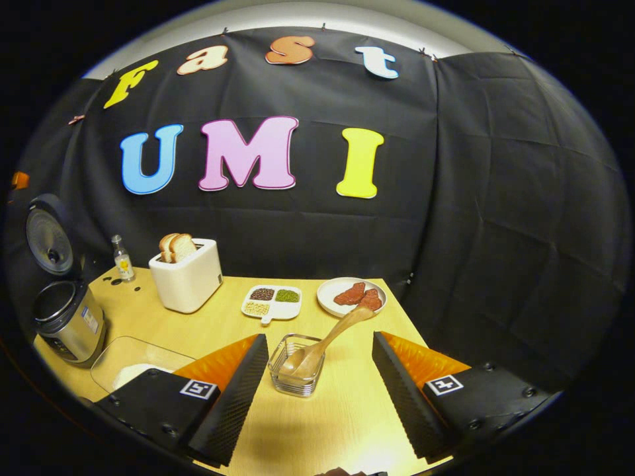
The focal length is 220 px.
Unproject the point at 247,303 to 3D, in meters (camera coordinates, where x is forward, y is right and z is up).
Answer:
(0.526, -0.190, -0.201)

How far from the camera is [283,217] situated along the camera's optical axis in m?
0.764

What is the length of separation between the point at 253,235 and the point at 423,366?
2.447 ft

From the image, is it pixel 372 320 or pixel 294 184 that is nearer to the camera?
pixel 372 320

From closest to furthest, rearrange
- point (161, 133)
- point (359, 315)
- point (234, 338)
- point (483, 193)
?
1. point (359, 315)
2. point (234, 338)
3. point (161, 133)
4. point (483, 193)

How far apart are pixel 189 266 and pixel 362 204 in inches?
25.52

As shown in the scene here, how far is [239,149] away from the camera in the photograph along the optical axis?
2.141 ft

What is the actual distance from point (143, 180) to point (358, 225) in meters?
0.904

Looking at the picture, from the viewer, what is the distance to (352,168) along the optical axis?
0.757 meters

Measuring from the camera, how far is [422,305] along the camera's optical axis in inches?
35.46

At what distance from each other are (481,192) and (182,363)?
3.668 feet

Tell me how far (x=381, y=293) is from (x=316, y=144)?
609 millimetres

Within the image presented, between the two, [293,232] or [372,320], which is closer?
[372,320]

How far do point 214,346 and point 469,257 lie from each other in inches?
36.66

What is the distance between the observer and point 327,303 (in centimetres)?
55.0

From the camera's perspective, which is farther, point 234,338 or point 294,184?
point 294,184

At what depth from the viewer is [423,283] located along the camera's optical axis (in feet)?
2.985

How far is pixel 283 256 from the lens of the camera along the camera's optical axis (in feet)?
2.655

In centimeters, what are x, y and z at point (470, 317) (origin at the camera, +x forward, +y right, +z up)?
(66.1, 64.7, -37.4)

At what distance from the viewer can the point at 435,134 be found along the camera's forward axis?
77.4cm

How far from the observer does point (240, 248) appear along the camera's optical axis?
2.518 feet

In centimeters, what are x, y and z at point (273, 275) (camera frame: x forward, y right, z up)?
(82.6, -17.6, -16.9)

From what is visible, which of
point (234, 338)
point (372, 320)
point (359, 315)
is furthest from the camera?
point (372, 320)
